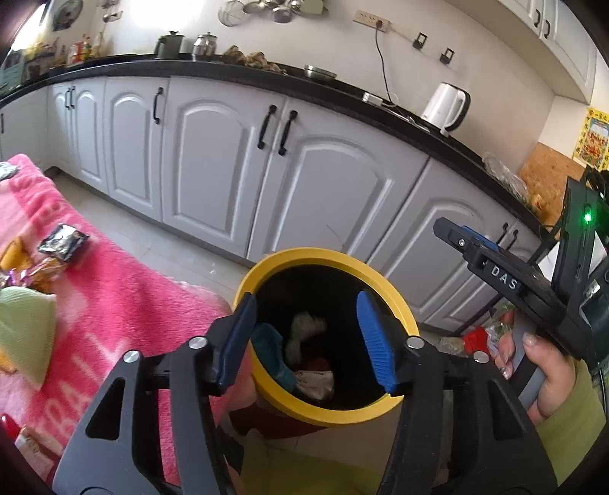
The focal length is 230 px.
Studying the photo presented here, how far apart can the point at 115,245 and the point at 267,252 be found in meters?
0.632

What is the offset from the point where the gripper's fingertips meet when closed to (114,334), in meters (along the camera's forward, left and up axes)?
(0.006, 0.159, -0.042)

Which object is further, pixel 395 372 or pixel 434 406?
pixel 395 372

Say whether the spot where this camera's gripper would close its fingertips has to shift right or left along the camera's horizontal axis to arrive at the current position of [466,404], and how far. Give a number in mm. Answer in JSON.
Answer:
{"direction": "right", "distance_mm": 58}

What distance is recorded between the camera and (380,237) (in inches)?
27.45

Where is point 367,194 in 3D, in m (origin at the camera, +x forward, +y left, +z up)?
(0.624, -0.175, 0.132)

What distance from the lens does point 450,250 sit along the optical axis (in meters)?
0.661

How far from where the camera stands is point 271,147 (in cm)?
59.9

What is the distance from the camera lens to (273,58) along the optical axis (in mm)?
866

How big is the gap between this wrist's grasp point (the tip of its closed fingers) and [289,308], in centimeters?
31.8

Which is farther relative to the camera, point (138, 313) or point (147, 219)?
point (147, 219)

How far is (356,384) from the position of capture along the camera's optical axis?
366mm

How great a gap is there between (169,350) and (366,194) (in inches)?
23.28

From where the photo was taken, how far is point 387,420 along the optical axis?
58.1 cm

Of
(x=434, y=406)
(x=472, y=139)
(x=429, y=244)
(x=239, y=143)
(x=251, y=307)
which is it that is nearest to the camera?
(x=434, y=406)

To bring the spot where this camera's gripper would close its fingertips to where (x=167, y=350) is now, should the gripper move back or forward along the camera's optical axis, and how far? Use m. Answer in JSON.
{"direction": "forward", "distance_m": 0.023}

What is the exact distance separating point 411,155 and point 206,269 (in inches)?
33.03

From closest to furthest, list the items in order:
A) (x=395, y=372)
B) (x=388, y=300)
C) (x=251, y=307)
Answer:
1. (x=395, y=372)
2. (x=251, y=307)
3. (x=388, y=300)

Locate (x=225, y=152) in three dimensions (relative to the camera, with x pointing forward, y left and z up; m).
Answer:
(0.632, 0.235, 0.267)

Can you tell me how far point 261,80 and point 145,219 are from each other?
0.847 metres

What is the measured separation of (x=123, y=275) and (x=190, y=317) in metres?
0.084

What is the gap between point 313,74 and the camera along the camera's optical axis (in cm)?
77.8

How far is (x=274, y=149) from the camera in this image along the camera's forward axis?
0.602 meters

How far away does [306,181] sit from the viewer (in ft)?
2.100

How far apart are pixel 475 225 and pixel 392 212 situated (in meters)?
0.286

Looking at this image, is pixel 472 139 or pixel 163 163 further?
pixel 472 139

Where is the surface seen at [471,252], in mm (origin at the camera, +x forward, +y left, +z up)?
(151, -132, -8)
